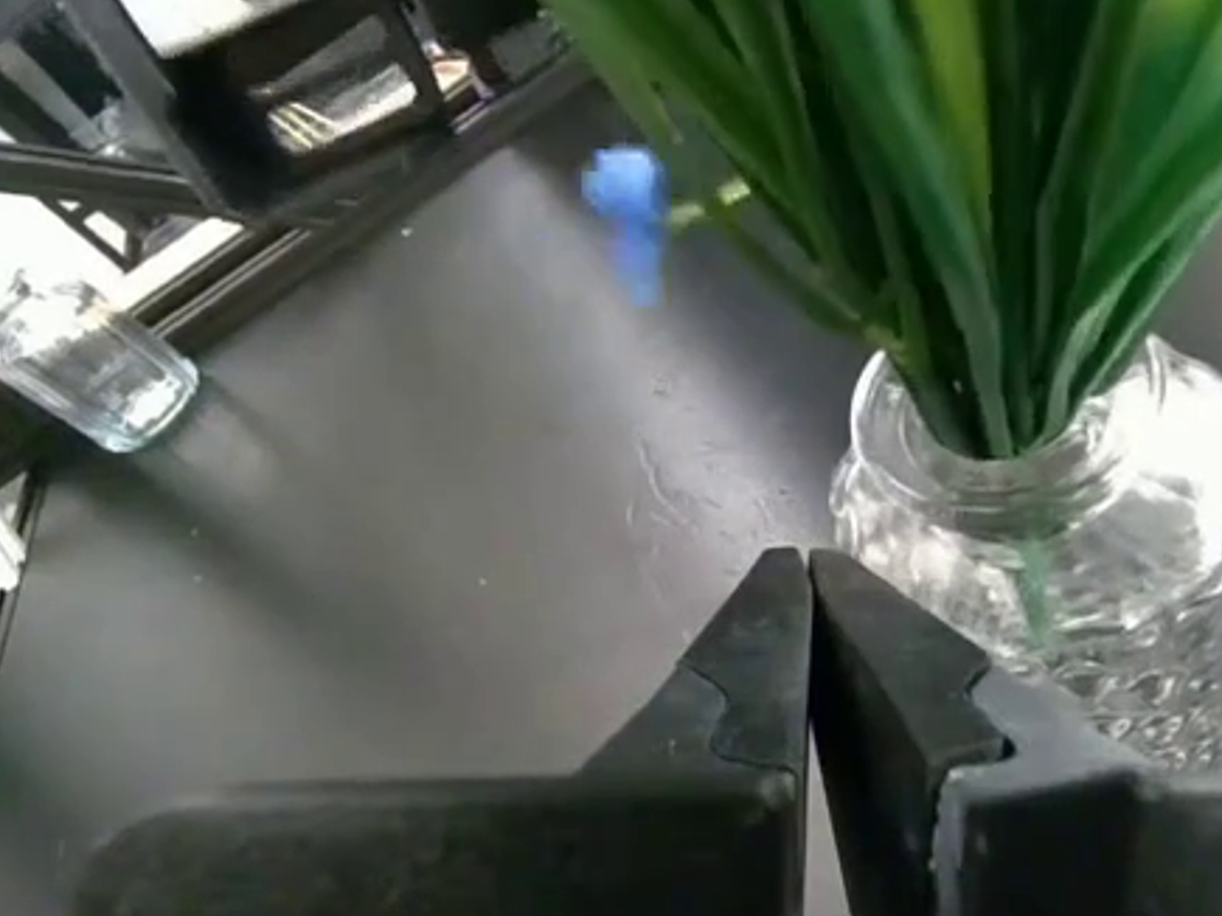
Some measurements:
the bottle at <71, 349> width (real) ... 60mm
